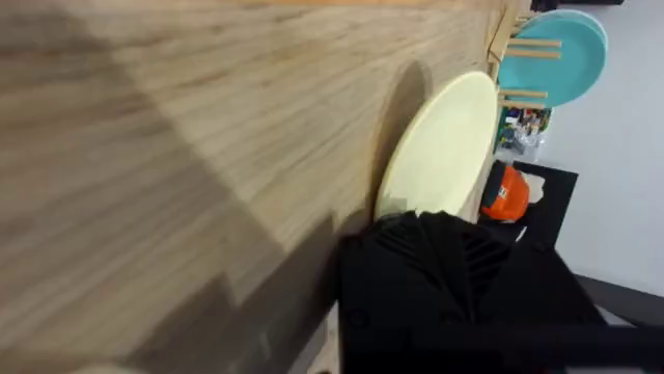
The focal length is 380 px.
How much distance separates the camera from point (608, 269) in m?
2.389

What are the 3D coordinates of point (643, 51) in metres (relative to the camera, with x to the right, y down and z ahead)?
(1.739, -0.769, 2.087)

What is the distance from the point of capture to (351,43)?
129 millimetres

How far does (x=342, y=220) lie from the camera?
159mm

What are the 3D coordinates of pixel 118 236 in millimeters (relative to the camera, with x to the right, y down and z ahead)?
(-37, 8, 67)

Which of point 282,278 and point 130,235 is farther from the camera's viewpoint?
point 282,278

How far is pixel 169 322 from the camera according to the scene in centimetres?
8.3

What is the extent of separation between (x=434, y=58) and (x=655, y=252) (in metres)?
2.838

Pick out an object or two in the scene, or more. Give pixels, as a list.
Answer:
- plate [441, 145]

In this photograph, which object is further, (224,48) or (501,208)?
(501,208)

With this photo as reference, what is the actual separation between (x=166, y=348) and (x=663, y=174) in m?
2.871

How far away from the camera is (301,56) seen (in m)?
0.105

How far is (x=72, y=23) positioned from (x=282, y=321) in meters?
0.106

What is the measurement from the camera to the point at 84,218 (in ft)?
0.200

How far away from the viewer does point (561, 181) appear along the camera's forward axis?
2.330m

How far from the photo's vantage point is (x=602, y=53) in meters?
0.436

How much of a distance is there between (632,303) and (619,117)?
108.0 centimetres

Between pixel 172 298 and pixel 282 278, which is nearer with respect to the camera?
pixel 172 298
